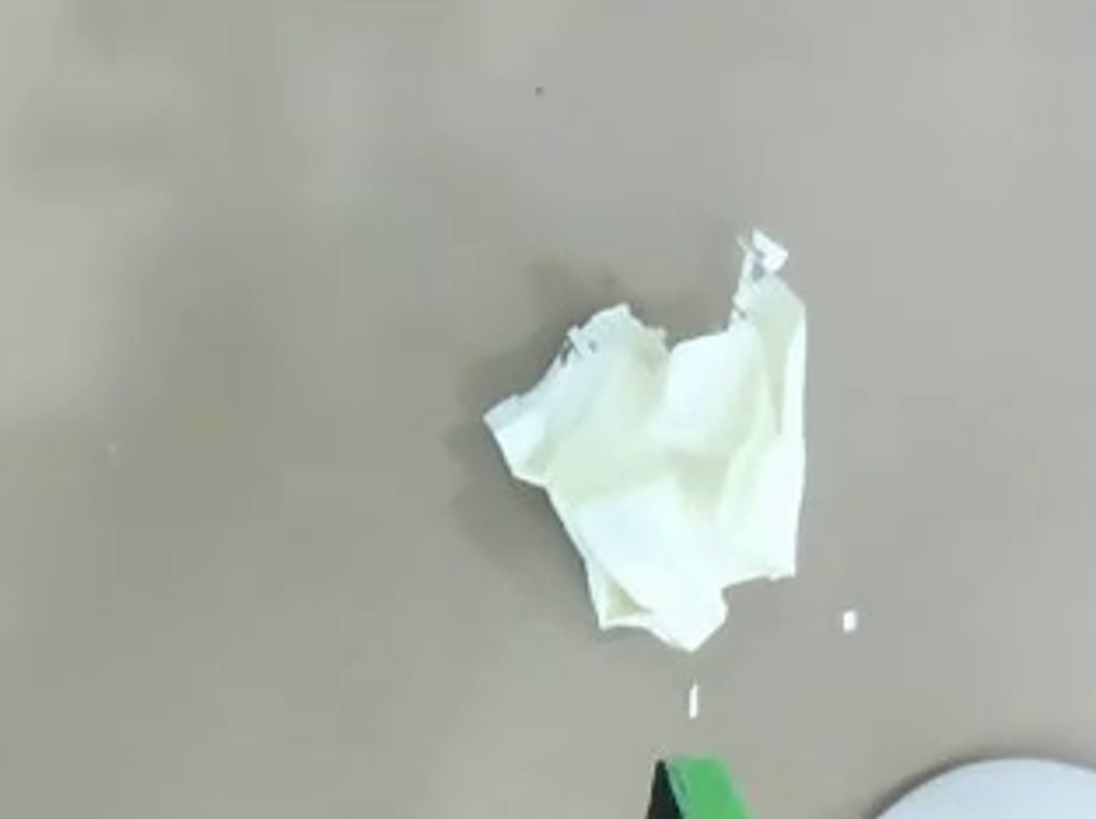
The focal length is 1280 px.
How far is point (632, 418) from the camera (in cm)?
27.8
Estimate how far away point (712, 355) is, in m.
0.270
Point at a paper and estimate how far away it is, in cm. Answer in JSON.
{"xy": [663, 449], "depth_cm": 28.0}
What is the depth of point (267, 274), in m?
0.270
